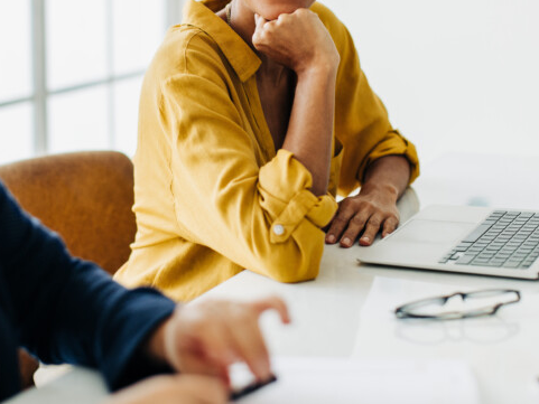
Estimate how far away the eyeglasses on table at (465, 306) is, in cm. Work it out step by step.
Edges: (393, 311), (520, 300)
True span ≈ 15.4 cm
Span in pixels = √((520 − 393)² + (311 − 300)²) = 127 px
Focal length ≈ 940 px
Depth = focal length × true span ÷ span in pixels = 940 × 15.4 ÷ 127 = 114.0 cm
